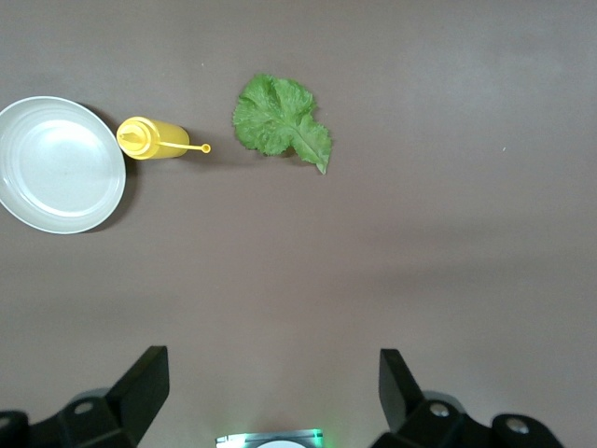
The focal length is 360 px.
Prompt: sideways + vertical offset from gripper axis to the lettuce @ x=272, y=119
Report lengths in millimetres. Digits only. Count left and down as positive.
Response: 26, -173

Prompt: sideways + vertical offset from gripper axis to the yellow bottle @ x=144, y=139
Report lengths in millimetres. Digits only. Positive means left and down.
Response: 160, -127

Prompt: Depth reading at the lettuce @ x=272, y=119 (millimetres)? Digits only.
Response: 531

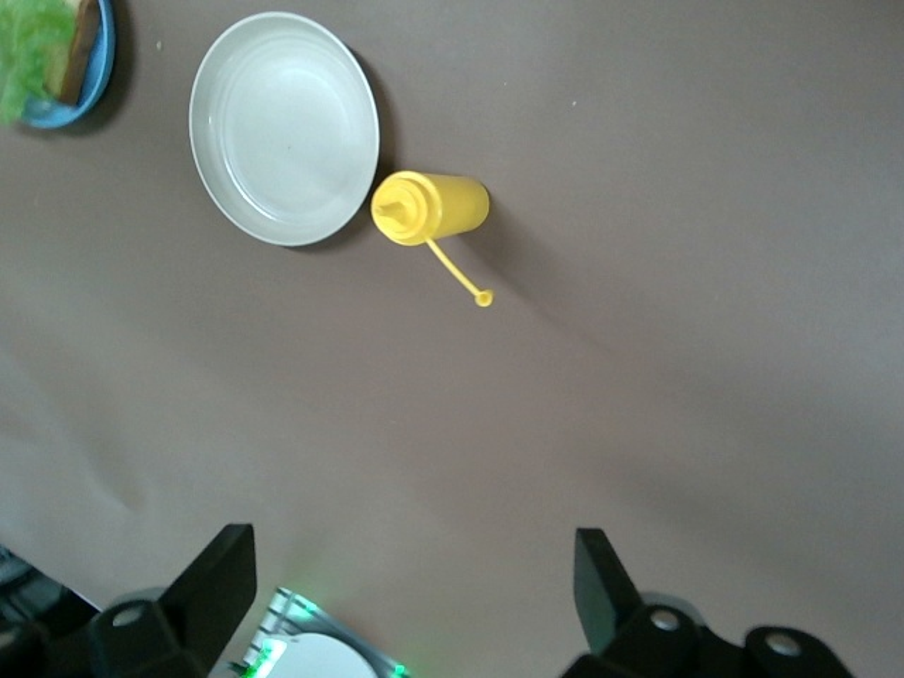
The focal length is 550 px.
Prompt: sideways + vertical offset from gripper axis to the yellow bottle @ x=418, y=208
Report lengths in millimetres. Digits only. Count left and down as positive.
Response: 10, -121

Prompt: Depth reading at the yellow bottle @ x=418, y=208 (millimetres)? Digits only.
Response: 341

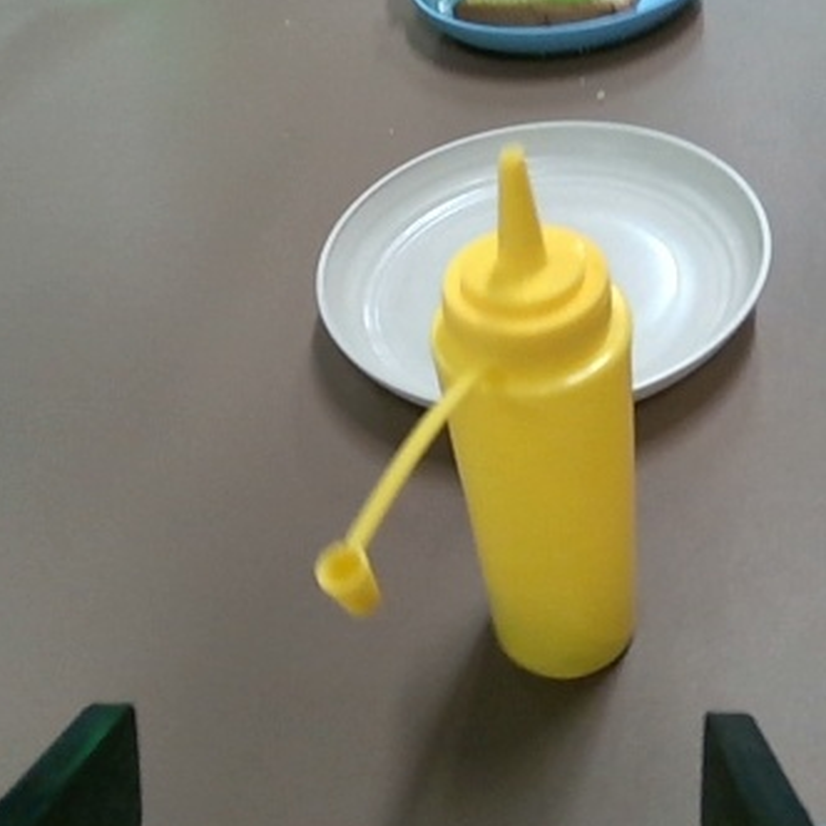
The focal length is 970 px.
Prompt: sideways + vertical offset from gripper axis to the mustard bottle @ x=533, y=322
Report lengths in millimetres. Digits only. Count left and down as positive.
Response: -20, -67

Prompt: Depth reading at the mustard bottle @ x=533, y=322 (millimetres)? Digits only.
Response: 202

